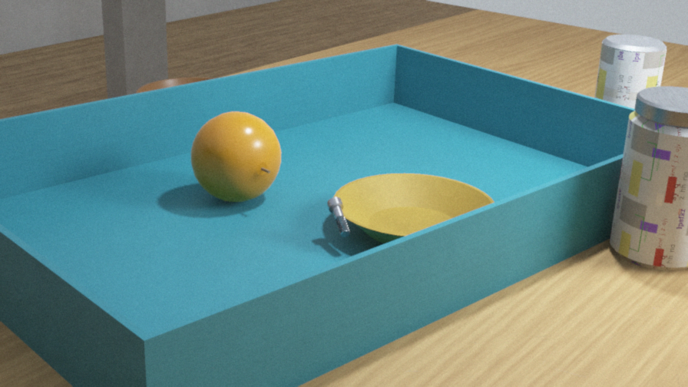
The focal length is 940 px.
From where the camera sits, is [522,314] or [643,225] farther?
[643,225]

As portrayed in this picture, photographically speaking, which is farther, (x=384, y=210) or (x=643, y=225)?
(x=384, y=210)

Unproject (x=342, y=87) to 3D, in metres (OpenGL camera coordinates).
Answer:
(-0.002, 0.123, -1.102)

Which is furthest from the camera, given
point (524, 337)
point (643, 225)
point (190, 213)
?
point (190, 213)

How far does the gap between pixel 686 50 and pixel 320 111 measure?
2.363 feet

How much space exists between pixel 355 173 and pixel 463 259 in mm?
278

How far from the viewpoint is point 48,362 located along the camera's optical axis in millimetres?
610

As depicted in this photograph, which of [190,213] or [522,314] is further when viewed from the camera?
[190,213]

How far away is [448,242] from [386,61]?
0.517 metres

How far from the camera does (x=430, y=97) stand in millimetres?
1123

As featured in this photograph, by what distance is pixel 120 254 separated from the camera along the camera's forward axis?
2.478ft

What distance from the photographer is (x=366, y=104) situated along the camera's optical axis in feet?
3.737

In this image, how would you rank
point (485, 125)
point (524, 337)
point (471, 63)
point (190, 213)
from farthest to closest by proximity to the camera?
point (471, 63), point (485, 125), point (190, 213), point (524, 337)

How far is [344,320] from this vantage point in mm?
609

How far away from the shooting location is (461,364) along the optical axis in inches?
24.73

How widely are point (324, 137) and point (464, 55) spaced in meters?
0.459

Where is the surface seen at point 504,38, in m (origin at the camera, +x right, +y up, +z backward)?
(0.261, 0.252, -1.538)

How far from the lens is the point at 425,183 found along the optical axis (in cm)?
86.9

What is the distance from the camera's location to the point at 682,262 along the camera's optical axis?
0.761 meters

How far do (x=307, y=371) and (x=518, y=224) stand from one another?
0.703ft

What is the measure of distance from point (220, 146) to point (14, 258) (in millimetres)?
246

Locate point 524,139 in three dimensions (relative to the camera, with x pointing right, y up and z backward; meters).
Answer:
(0.197, 0.059, -1.034)

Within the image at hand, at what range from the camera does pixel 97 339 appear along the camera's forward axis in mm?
544
